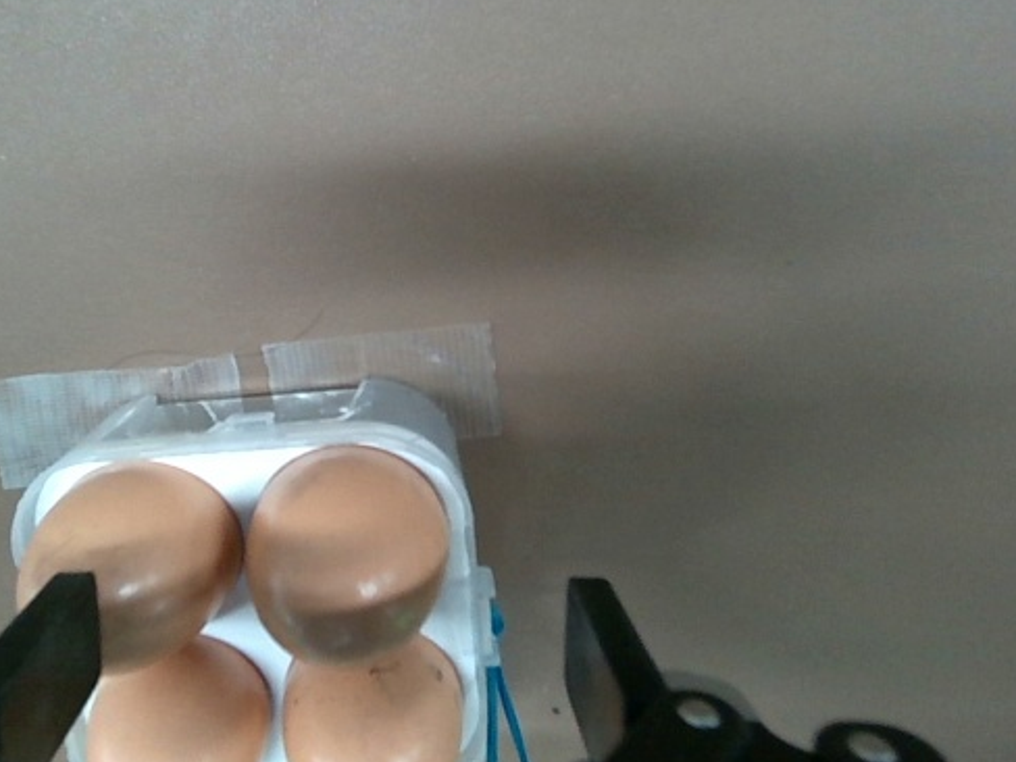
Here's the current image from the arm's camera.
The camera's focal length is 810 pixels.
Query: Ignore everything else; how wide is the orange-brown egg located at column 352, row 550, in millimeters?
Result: about 41 mm
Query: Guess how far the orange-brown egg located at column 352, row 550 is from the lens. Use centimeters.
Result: about 15.6 cm
